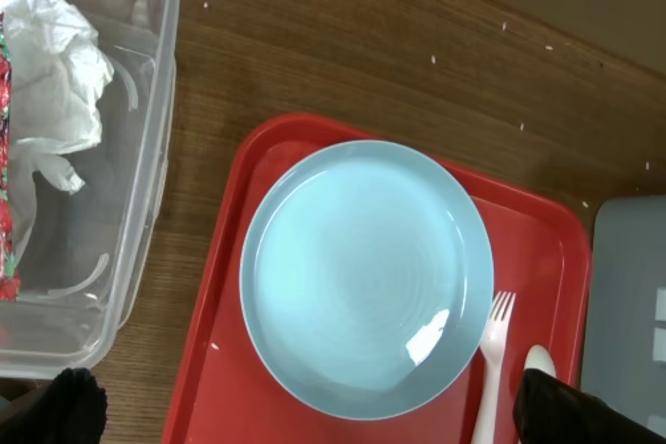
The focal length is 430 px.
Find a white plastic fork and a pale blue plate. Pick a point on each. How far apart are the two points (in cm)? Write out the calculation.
White plastic fork: at (492, 342), depth: about 32.7 cm
Pale blue plate: at (366, 253), depth: about 30.4 cm
Gap across the image: about 12.1 cm
Depth gap = 32.7 - 30.4 = 2.3 cm
Distance = sqrt(gap across the image^2 + depth gap^2) = sqrt(12.1^2 + 2.3^2) = 12.3 cm
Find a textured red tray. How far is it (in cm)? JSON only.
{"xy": [243, 431], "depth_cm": 27.6}
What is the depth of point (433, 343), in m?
0.313
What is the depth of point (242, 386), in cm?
27.8
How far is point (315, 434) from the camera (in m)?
0.290
